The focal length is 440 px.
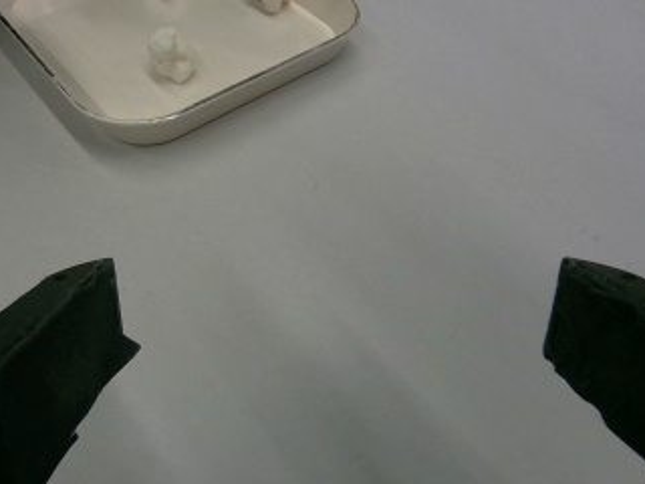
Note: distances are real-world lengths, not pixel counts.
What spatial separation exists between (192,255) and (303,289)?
0.042m

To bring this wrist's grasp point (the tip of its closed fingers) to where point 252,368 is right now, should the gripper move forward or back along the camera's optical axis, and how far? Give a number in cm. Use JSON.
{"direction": "forward", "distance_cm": 2.4}

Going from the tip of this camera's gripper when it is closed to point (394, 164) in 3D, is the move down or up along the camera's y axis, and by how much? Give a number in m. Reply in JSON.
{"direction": "up", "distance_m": 0.040}

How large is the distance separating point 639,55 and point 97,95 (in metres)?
0.307

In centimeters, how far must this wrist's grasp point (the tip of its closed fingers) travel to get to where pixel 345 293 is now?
4.6

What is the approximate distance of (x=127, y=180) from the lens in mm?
168

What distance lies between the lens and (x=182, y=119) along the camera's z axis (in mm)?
169

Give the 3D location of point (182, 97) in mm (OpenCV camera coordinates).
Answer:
(-64, -65, 194)

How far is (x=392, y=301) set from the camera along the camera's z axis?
0.157 meters

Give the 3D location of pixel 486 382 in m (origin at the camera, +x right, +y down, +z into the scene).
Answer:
(0.053, 0.046, 0.146)

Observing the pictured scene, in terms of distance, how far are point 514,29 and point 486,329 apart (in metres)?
0.205

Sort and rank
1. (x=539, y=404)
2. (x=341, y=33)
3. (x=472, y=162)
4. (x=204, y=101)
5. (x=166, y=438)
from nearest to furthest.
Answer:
(x=166, y=438)
(x=539, y=404)
(x=204, y=101)
(x=472, y=162)
(x=341, y=33)

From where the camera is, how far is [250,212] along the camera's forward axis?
0.169m

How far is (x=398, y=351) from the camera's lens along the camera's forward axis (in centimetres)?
14.7

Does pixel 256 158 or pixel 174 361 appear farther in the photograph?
pixel 256 158

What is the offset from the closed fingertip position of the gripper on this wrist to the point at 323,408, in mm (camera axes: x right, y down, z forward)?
(-1, 44, 21)

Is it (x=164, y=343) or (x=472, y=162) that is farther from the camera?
(x=472, y=162)

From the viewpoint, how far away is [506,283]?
16.9 cm

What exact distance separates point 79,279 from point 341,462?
9.1 centimetres

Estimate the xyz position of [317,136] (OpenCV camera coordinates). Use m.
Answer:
(-0.003, -0.048, 0.197)

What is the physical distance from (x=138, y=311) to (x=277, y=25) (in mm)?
173

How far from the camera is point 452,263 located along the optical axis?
17.0 cm

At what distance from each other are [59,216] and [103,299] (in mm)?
99

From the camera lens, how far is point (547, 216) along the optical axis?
0.629 ft

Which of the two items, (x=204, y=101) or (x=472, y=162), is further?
(x=472, y=162)

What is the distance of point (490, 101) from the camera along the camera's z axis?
0.752ft

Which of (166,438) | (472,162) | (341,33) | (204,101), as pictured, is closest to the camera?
(166,438)
